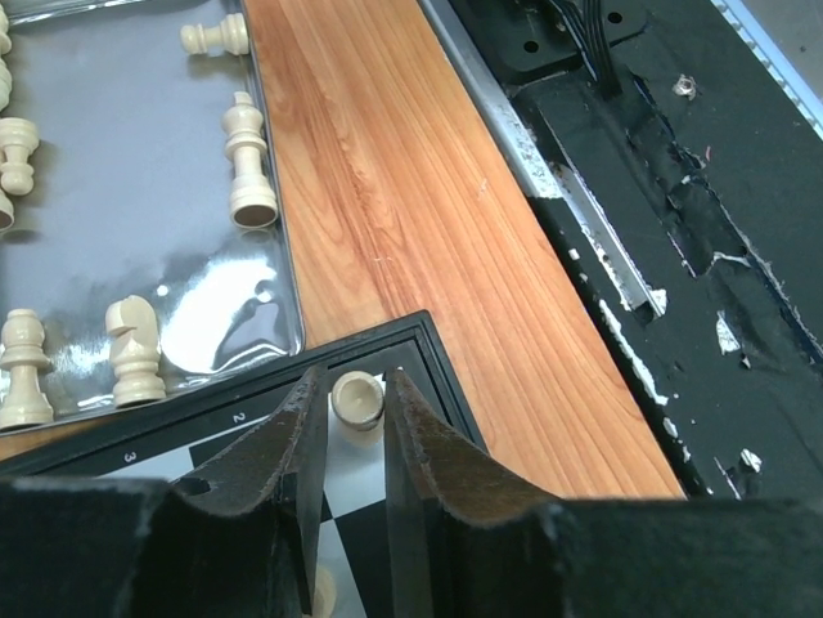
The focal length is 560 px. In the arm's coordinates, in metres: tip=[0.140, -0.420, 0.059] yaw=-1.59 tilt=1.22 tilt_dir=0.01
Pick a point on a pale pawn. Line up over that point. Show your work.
Pale pawn: at (13, 131)
Going straight down, the gripper lands at: (366, 408)
Error right in the image ≈ -0.137 m
Error up in the image ≈ 0.102 m
Image right, in the arm's axes = (cos(yaw), sin(yaw)) = (cos(-1.59), sin(-1.59)) = (-0.019, -1.000)
Image up, in the arm's axes = (-sin(yaw), cos(yaw)) = (1.000, -0.019)
Move = error right · image right + error up · image up = -0.137 · (-0.019, -1.000) + 0.102 · (1.000, -0.019) = (0.105, 0.135) m
Target = tip + move = (0.140, -0.420) + (0.105, 0.135) = (0.245, -0.285) m
Distance to move = √(0.105² + 0.135²) = 0.171 m
Lined up before the move (within 0.02 m)? 0.171 ≥ 0.02, so no
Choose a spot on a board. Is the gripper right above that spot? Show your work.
Board: at (153, 444)
Going straight down, the gripper lands at: (366, 408)
Error right in the image ≈ -0.066 m
Error up in the image ≈ -0.015 m
Image right, in the arm's axes = (cos(yaw), sin(yaw)) = (cos(-1.59), sin(-1.59)) = (-0.019, -1.000)
Image up, in the arm's axes = (-sin(yaw), cos(yaw)) = (1.000, -0.019)
Move = error right · image right + error up · image up = -0.066 · (-0.019, -1.000) + (-0.015) · (1.000, -0.019) = (-0.014, 0.066) m
Target = tip + move = (0.140, -0.420) + (-0.014, 0.066) = (0.126, -0.354) m
Distance to move = √((-0.014)² + 0.066²) = 0.067 m
Lined up (within 0.02 m)? 0.067 ≥ 0.02, so no
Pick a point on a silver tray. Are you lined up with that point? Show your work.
Silver tray: at (122, 231)
Going straight down, the gripper lands at: (366, 408)
Error right in the image ≈ -0.095 m
Error up in the image ≈ 0.068 m
Image right, in the arm's axes = (cos(yaw), sin(yaw)) = (cos(-1.59), sin(-1.59)) = (-0.019, -1.000)
Image up, in the arm's axes = (-sin(yaw), cos(yaw)) = (1.000, -0.019)
Move = error right · image right + error up · image up = -0.095 · (-0.019, -1.000) + 0.068 · (1.000, -0.019) = (0.070, 0.094) m
Target = tip + move = (0.140, -0.420) + (0.070, 0.094) = (0.210, -0.326) m
Distance to move = √(0.070² + 0.094²) = 0.117 m
Lined up (within 0.02 m)? 0.117 ≥ 0.02, so no
